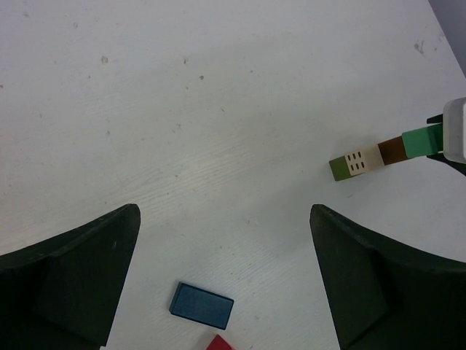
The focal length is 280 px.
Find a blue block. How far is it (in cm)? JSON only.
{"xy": [202, 305], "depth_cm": 28.5}
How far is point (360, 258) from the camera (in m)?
0.09
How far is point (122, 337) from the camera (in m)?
0.26
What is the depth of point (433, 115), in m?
0.51
